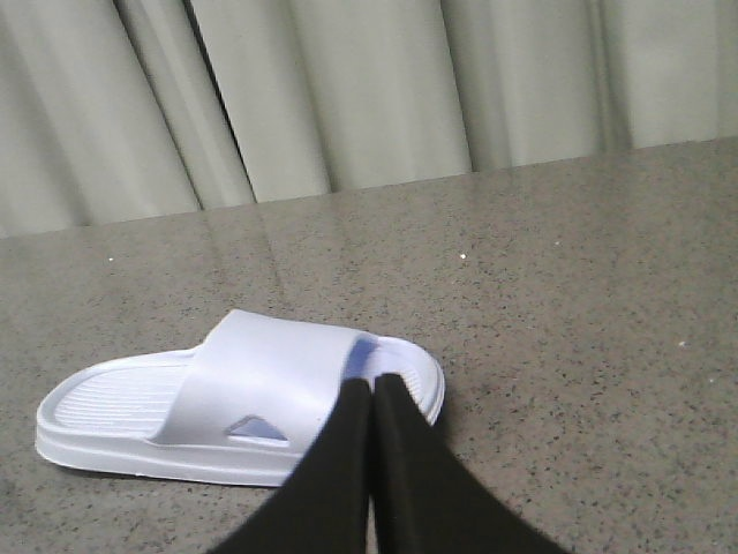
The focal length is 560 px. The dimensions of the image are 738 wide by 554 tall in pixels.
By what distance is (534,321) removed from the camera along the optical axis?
0.357m

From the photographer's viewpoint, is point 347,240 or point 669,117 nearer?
point 347,240

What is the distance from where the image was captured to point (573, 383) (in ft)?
0.984

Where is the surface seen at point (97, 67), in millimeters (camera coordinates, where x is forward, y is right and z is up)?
(648, -314, 224)

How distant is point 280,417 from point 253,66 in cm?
46.2

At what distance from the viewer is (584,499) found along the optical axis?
0.238 meters

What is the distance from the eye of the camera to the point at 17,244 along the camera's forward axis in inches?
29.11

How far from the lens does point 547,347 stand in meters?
0.331

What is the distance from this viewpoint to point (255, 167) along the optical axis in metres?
0.672

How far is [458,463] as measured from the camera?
0.081m

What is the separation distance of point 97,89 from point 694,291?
2.119 ft

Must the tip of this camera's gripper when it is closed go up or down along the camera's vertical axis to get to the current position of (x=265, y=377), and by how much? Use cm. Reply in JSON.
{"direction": "down", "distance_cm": 2.3}

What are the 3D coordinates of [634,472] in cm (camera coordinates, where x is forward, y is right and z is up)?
(24.5, 11.2, -8.9)

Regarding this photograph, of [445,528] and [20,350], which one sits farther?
[20,350]

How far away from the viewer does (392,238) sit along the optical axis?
1.699ft

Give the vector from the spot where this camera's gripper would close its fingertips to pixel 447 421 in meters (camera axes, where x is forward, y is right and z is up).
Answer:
(0.176, 0.038, -0.050)

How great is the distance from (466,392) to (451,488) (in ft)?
0.801

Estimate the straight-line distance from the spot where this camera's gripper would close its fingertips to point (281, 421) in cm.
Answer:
16.0

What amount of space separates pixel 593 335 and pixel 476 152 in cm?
34.8

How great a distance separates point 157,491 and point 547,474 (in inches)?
7.65

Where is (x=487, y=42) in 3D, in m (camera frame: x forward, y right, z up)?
(0.584, 0.117, 0.229)

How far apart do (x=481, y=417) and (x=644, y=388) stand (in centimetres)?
8.2

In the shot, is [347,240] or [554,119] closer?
[347,240]

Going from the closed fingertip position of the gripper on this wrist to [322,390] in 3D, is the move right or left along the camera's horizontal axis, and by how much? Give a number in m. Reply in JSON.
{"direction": "left", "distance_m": 0.025}

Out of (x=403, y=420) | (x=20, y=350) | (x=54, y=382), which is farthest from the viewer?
(x=20, y=350)

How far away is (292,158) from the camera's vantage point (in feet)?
2.170

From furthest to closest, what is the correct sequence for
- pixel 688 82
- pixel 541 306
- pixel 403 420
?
pixel 688 82 > pixel 541 306 > pixel 403 420
